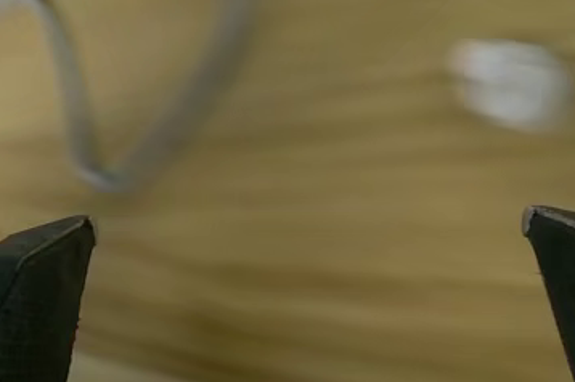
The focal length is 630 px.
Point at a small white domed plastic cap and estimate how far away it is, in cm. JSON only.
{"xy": [513, 82], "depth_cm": 20.6}
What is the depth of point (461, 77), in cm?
22.8
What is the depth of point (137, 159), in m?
0.357
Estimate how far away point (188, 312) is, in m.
0.311
